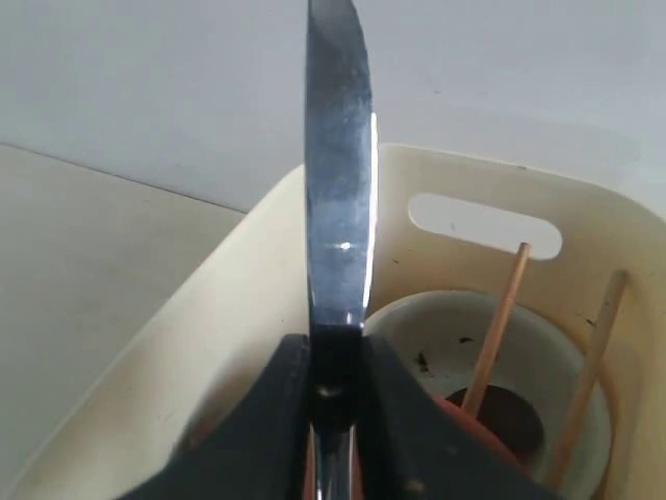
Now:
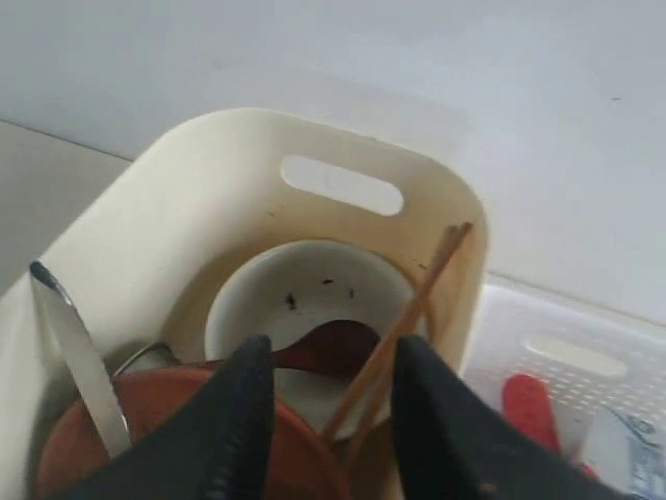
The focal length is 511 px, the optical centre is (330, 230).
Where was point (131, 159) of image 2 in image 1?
[246, 211]
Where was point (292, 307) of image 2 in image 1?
[424, 369]
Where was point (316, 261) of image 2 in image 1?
[451, 316]
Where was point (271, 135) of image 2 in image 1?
[396, 173]
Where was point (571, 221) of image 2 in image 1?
out of view
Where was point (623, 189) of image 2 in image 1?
out of view
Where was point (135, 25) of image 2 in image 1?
[252, 74]
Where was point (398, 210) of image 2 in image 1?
[555, 253]
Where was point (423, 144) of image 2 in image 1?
[578, 173]
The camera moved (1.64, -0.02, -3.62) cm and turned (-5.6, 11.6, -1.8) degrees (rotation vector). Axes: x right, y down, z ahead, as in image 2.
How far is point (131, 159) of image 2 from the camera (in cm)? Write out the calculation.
Match in image 1: (246, 211)
Lens distortion: small
Corrected for the turn = (246, 211) rotated by (5.6, -11.6, 1.8) degrees = (135, 153)
Shift in y = 153 − 159 = -6 px, too small to triangulate
Depth ≈ 47.1 cm
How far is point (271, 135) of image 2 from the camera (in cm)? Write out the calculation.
Match in image 1: (396, 173)
Lens distortion: small
Corrected for the turn = (396, 173) rotated by (5.6, -11.6, 1.8) degrees = (295, 123)
Shift in x = 295 − 271 = 24 px
Pixels from centre = 295 − 330 = -35 px
Depth = (focal length × move right − pixels from centre × move ahead) ÷ shift = (511 × 1.64 − (-35) × (-3.62)) ÷ 24 = (838.04 − 126.7) ÷ 24 = 711.34 ÷ 24 = 29.6 cm
